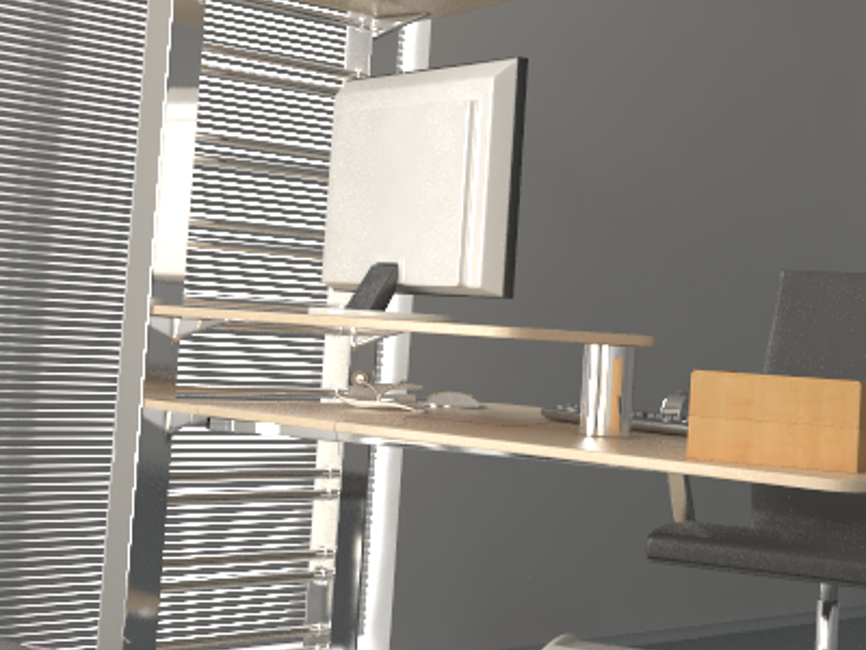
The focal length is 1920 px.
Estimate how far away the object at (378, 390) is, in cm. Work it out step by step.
Edge pixels: (336, 392), (428, 407)
Real span ≈ 16.6 cm
Span in pixels = sqrt((428 - 336)^2 + (407 - 392)^2) = 93 px
Depth = focal length * real span / span in pixels = 1920 * 16.6 / 93 = 342.7 cm
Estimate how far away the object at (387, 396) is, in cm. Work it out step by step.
Edge pixels: (340, 393), (424, 404)
Real span ≈ 15.5 cm
Span in pixels = sqrt((424 - 340)^2 + (404 - 393)^2) = 85 px
Depth = focal length * real span / span in pixels = 1920 * 15.5 / 85 = 350.1 cm
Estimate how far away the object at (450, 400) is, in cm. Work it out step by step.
Edge pixels: (423, 401), (481, 402)
Real span ≈ 11.1 cm
Span in pixels = sqrt((481 - 423)^2 + (402 - 401)^2) = 58 px
Depth = focal length * real span / span in pixels = 1920 * 11.1 / 58 = 367.4 cm
